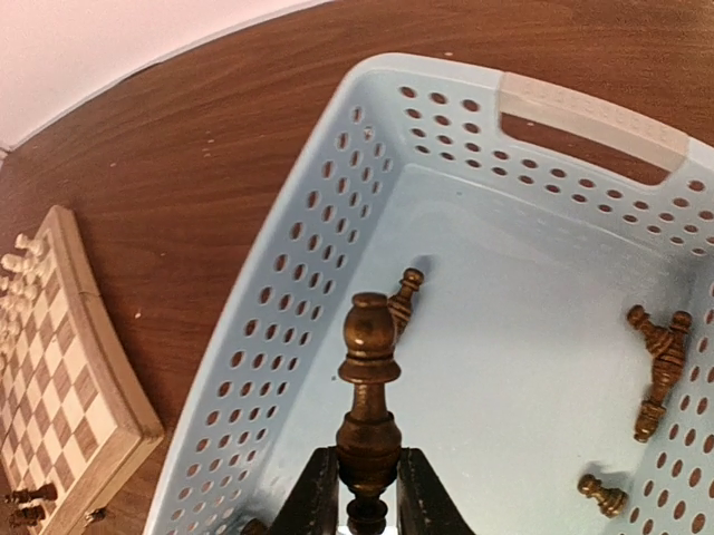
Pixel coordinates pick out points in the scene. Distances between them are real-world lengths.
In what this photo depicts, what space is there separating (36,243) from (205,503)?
0.329 meters

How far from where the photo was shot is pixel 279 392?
0.622ft

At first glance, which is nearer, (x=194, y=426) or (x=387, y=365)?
(x=387, y=365)

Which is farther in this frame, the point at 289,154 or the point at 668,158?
the point at 289,154

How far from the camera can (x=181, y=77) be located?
0.331 metres

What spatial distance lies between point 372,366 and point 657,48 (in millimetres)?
311

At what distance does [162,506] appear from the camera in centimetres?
12.7

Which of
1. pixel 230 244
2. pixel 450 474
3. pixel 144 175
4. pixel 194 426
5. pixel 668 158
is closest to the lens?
pixel 668 158

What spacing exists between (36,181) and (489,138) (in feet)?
1.948

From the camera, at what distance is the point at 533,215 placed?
193mm

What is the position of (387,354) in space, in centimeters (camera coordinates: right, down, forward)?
(0.6, 2.0, 8.3)

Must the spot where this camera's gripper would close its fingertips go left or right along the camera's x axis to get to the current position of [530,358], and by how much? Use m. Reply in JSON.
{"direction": "right", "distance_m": 0.084}

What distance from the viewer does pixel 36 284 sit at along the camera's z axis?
29.2 centimetres

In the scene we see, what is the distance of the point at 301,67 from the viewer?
27.8cm

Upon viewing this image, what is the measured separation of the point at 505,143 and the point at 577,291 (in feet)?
0.281

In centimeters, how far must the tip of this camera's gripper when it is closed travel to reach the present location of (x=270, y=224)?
9.4

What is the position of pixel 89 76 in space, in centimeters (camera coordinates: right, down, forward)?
(-38.8, -26.8, 39.6)

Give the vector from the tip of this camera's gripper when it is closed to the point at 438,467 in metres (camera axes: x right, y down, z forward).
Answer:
(0.038, 0.052, 0.084)

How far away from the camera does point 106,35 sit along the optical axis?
1.093 feet

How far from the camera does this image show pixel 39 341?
0.887 ft

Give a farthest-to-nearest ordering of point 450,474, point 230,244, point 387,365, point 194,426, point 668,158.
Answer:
point 230,244 > point 450,474 > point 194,426 > point 668,158 > point 387,365

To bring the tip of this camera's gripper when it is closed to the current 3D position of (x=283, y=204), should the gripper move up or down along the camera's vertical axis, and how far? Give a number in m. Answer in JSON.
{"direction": "up", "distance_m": 0.078}

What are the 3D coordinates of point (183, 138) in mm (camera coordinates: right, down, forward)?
(-159, -112, 299)

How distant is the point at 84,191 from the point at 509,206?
420 mm

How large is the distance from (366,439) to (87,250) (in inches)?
14.22

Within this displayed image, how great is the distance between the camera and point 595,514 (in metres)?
0.142

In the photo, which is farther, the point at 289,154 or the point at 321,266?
the point at 289,154
